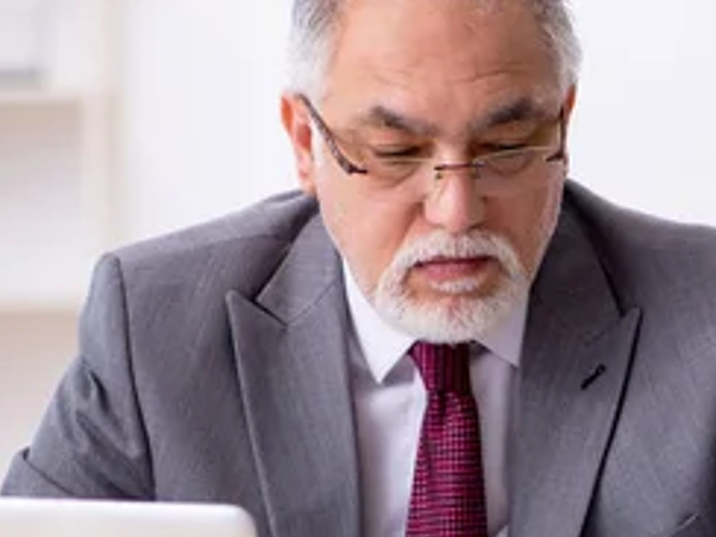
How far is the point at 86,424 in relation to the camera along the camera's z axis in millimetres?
2218

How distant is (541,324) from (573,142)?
3.58m

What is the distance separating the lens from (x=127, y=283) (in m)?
2.23

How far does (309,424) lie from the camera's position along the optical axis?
7.05ft

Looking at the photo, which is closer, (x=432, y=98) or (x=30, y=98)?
(x=432, y=98)

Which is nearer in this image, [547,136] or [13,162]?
[547,136]

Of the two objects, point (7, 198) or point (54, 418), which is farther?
point (7, 198)

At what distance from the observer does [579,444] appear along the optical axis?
2110mm

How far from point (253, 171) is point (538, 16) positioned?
3.80 metres

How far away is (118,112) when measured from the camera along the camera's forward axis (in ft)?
19.3

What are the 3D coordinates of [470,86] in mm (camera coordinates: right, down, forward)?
(90, -145, 2033)

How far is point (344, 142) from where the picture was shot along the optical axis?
6.85 ft

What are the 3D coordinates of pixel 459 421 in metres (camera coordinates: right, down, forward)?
(0.08, 0.13, 2.13)

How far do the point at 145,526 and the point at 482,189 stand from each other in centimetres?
63

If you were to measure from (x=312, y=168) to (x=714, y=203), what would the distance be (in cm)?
363

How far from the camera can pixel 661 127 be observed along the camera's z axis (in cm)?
572

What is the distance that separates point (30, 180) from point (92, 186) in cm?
27

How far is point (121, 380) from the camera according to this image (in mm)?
2197

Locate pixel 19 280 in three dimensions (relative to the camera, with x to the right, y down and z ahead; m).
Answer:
(-0.77, 0.03, 5.84)

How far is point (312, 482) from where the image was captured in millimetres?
2126

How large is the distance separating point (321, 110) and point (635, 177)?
367 cm
